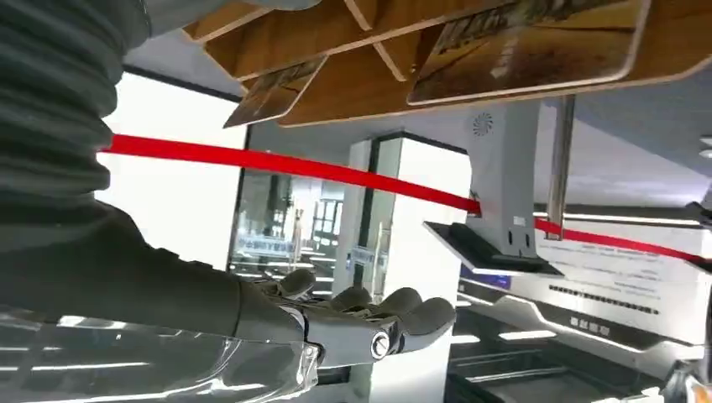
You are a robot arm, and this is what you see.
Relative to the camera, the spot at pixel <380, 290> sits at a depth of 3.73 m.
